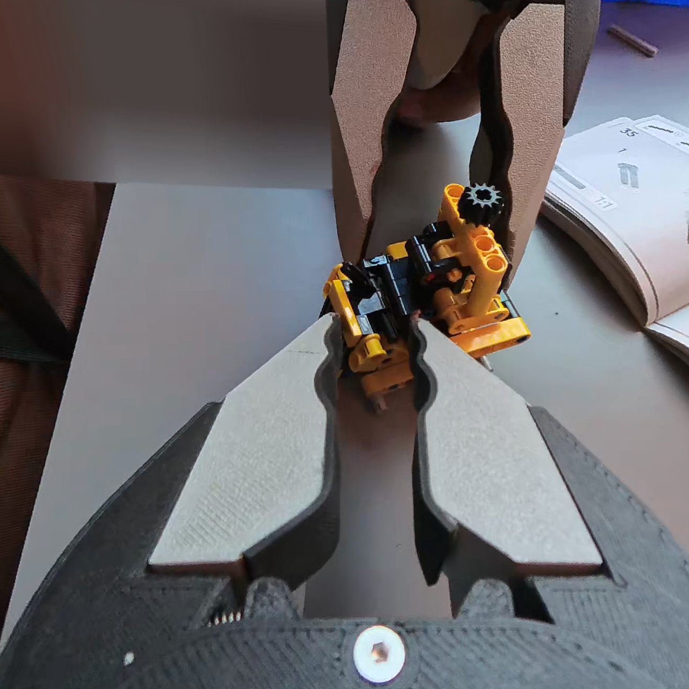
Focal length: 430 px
how far away is the point at 128,419 from the camera in this shot roughly 17.6 cm
how far away is the point at 60,344 from the camera in this shot roughly 20.4 cm
how far away is the point at 527,105 from the camera in this shot roughly 15.2 cm
how far away is the point at 444,238 from the camera in this shot roughly 14.7 cm
how far away is the point at 161,207 from the camera in this shot roughly 23.3 cm
how far away is the point at 286,381 from the camera in this shot roughly 10.3 cm
Please tell me the depth of the point at 656,571 as seen from the camera. roughly 5.8 cm
